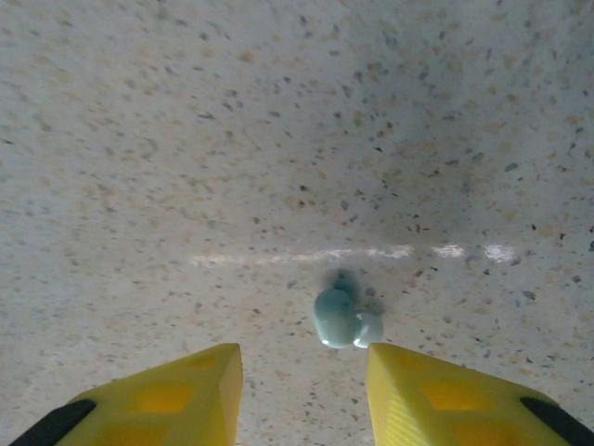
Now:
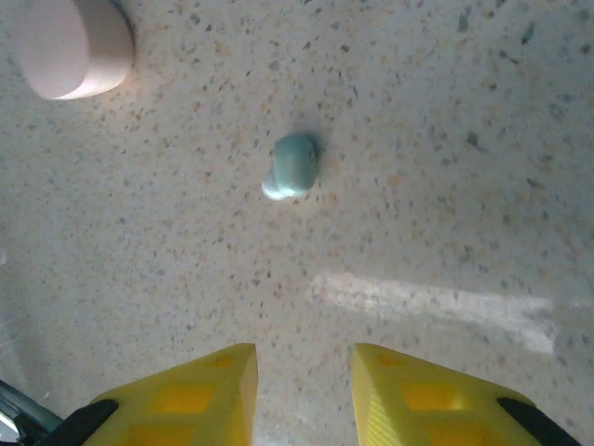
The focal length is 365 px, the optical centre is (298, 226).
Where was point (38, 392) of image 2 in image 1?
out of view
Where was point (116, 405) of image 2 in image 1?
on the gripper
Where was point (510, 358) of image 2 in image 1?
[236, 131]
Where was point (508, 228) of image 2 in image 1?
out of view
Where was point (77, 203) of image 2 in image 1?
out of view
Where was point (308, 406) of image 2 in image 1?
[90, 281]
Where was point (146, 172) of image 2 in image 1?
out of view
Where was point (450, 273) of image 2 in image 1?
[155, 41]
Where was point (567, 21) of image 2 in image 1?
out of view
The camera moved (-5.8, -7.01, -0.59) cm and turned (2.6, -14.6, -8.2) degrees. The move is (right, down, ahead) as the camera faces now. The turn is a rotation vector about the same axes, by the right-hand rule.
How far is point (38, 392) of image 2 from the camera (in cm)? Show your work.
In image 1: out of view, so can't triangulate
Depth ≈ 43.3 cm
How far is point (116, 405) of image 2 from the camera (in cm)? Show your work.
In image 1: it moves with the camera, so can't triangulate
Depth ≈ 6.2 cm
